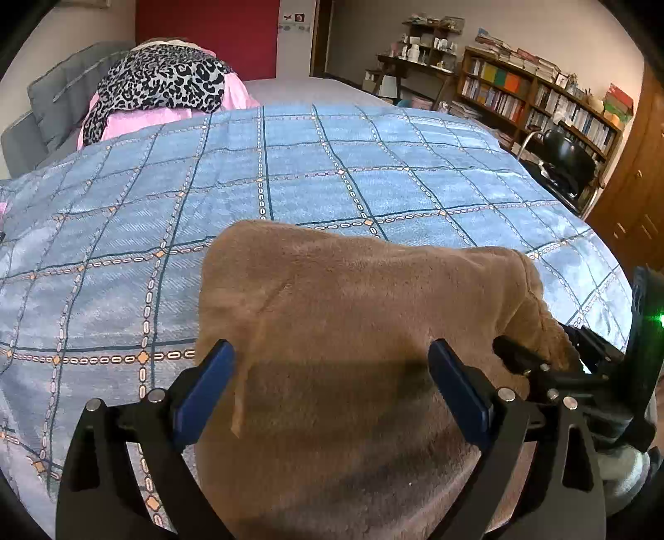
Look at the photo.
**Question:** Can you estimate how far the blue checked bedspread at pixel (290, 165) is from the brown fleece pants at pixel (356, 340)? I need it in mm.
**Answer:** Around 355 millimetres

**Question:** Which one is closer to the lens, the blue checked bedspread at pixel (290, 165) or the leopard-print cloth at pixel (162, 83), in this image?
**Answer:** The blue checked bedspread

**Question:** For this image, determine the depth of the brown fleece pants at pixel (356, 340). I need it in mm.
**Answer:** Around 121 millimetres

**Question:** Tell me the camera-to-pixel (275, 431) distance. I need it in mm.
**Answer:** Around 97 millimetres

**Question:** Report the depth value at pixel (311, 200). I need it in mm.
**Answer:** Around 336 millimetres

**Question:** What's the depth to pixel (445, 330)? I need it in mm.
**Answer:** Around 132 millimetres

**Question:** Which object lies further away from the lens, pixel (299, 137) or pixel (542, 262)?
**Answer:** Pixel (299, 137)

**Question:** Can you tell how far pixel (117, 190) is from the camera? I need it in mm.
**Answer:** Around 318 millimetres

